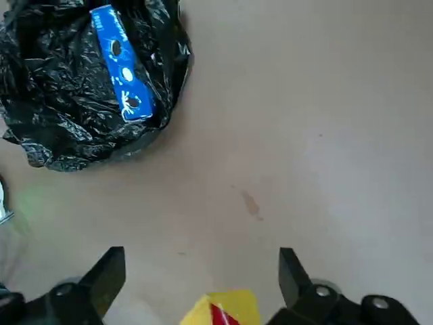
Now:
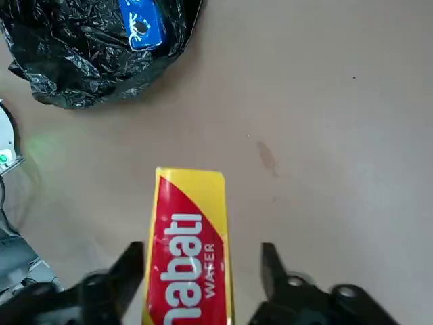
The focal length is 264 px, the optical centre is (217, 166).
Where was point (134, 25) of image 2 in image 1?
[126, 101]
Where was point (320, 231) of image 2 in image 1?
[302, 264]
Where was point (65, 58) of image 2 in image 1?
[59, 125]
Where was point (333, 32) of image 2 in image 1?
[300, 99]
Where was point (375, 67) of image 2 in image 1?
[337, 127]
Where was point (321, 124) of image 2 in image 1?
[296, 174]
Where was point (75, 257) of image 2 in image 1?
hidden
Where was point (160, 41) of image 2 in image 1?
[150, 114]
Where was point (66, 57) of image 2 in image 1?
[59, 124]
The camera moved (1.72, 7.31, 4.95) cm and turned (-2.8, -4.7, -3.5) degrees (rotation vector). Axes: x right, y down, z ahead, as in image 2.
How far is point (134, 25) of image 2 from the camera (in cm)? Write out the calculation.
Same point in image 1: (126, 101)
Lens distortion: small
With the camera's turn undone = (126, 101) rotated by (2.8, 4.7, 3.5) degrees = (153, 84)
Parallax in y = 84 - 25 = 59 px
Pixels from centre = 84 - 166 = -82 px
Depth = (focal length * move down - pixels from centre * move ahead) / parallax = (264 * 7.31 - (-82) * 4.95) / 59 = (1929.84 - (-405.9)) / 59 = 2335.74 / 59 = 39.6 cm
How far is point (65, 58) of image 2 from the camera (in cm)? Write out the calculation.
Same point in image 1: (59, 125)
Lens distortion: small
With the camera's turn undone = (59, 125) rotated by (2.8, 4.7, 3.5) degrees = (89, 105)
Parallax in y = 105 - 58 = 47 px
Pixels from centre = 105 - 166 = -61 px
Depth = (focal length * move down - pixels from centre * move ahead) / parallax = (264 * 7.31 - (-61) * 4.95) / 47 = (1929.84 - (-301.95)) / 47 = 2231.79 / 47 = 47.5 cm
